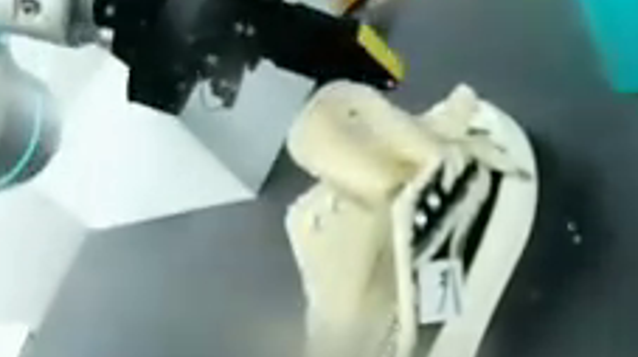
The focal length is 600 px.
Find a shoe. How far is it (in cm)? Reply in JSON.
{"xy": [408, 231], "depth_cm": 32.6}
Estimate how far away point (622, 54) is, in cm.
38.4
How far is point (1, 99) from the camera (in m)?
0.314
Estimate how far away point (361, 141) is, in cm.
35.9
